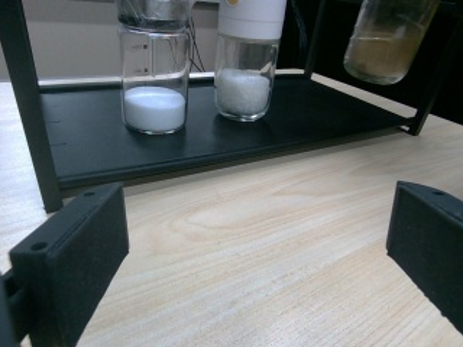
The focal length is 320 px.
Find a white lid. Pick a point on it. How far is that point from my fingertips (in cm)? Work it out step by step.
Where the fingertips would meet: pixel (257, 194), depth ~ 11.4 cm
White lid: pixel (251, 18), depth ~ 26.3 cm
Ahead = object depth - fingertip depth = 26.3 - 11.4 = 14.9 cm
Right of the fingertips ~ 0.7 cm
Down from the fingertips ~ -13.9 cm
Straight-line distance = sqrt(ahead**2 + right**2 + down**2) = sqrt(14.9**2 + 0.7**2 + (-13.9)**2) = 20.4 cm
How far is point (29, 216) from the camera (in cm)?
18.7
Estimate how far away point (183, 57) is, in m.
0.256
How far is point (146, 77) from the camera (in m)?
0.249
